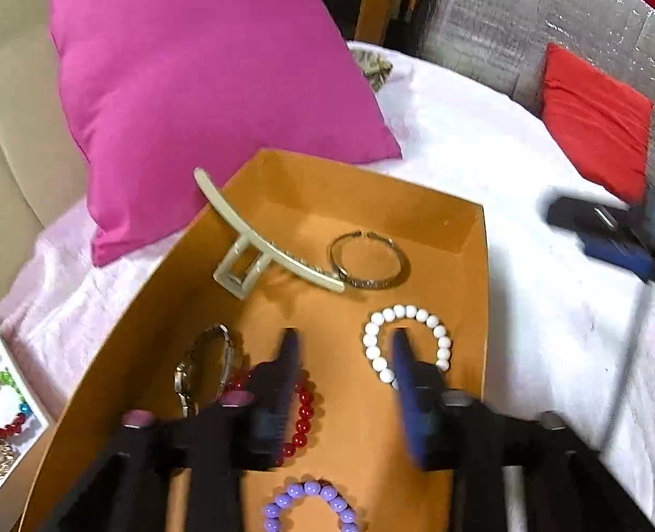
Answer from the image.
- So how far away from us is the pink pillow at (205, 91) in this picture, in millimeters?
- Maybe 224 millimeters.
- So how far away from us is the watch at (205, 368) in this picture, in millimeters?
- Maybe 197 millimeters.
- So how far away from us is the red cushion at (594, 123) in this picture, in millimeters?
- Maybe 580 millimeters.
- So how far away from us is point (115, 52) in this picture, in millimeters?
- Maybe 181 millimeters.
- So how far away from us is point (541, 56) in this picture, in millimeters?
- Maybe 652 millimeters.
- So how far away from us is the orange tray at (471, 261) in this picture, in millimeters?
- Maybe 237 millimeters.
